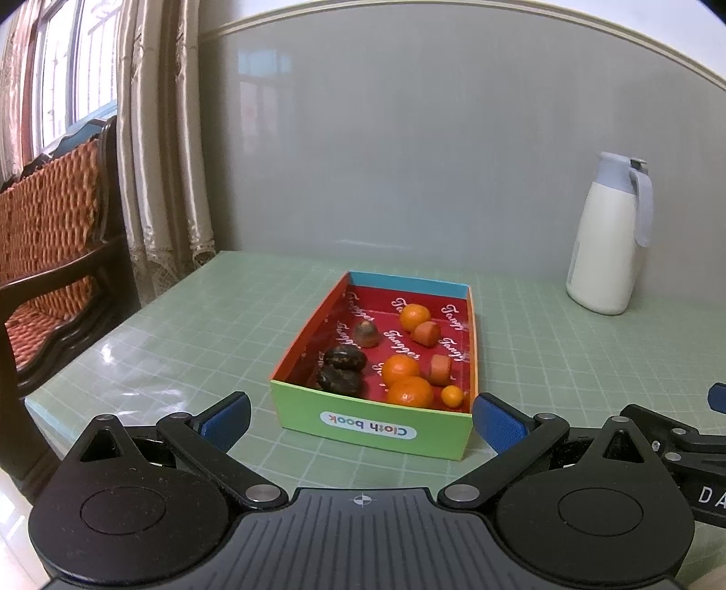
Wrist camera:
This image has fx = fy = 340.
What's the z-distance of the oranges at (409, 393) from the camera, in inches? Answer in JSON. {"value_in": 11.1}
What's the distance from my viewpoint to the box at (370, 427), in inches? Answer in JSON. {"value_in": 10.1}
Work out how far the dark wrinkled fruits at (339, 380) is from the camera's viewpoint. (in inches) Answer in JSON. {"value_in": 12.0}
Looking at this photo, what's the depth of the surface at (237, 367), in inches? Answer in JSON. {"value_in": 14.2}
i need the depth for the surface at (227, 184)
(in inches) Answer in JSON. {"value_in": 27.3}
I need the actual distance from the box at (370, 427) to the dark wrinkled fruits at (339, 380), not the on-screen one. (in inches) Answer in JSON. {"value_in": 2.4}
How distant is the surface at (437, 403) from the surface at (430, 102), in inches? Answer in JSON. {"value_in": 19.8}
